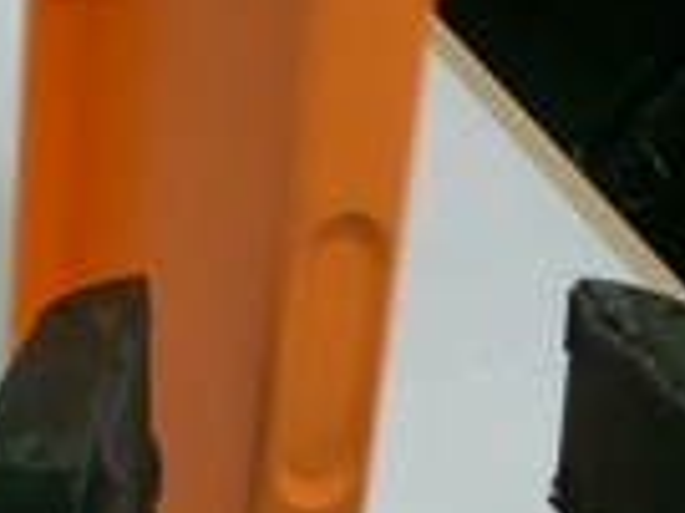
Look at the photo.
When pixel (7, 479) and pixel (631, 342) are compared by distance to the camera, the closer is pixel (7, 479).
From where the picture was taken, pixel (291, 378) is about 9.2 cm away.
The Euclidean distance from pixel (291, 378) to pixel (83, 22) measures 7.6 cm.
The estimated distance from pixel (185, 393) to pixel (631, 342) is 5.7 cm.
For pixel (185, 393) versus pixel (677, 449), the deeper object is pixel (185, 393).
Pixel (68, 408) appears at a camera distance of 7.6 cm.
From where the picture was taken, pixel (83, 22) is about 14.8 cm away.
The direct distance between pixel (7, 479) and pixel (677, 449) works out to 4.8 cm.
